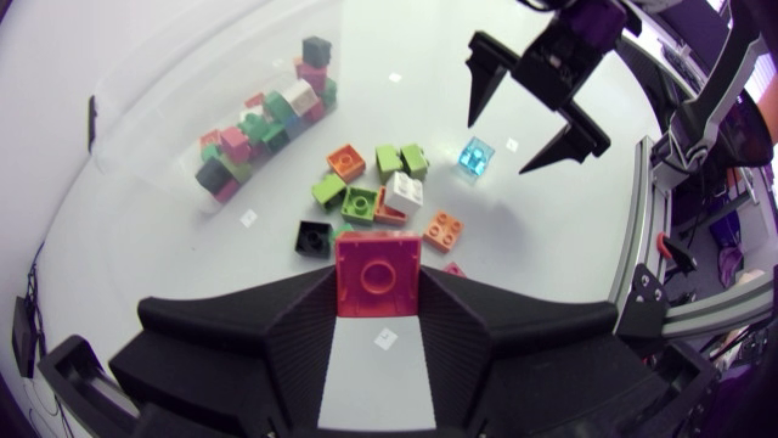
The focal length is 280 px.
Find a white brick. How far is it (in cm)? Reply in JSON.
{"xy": [404, 198], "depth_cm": 25.4}
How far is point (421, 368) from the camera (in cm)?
22.7
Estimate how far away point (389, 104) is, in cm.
35.9
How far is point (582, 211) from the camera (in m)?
0.291
